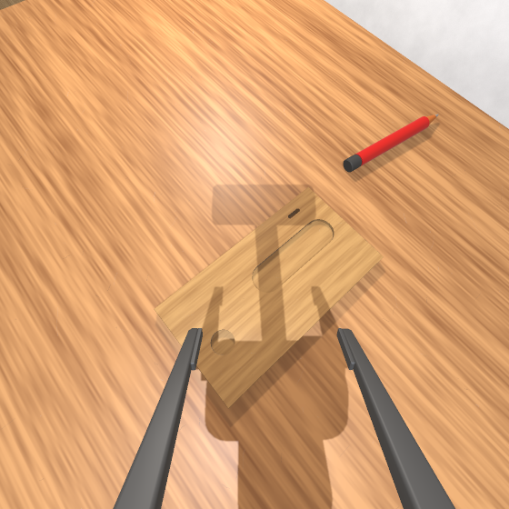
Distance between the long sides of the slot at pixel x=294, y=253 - 2.9 cm
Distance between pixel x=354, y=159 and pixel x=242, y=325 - 21.8 cm
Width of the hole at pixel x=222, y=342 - 2.1 cm
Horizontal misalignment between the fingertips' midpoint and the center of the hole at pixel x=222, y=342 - 3.3 cm
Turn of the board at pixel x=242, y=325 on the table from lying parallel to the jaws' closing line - 41 degrees
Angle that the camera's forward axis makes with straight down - 19 degrees
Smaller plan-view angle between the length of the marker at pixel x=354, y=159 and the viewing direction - 52 degrees
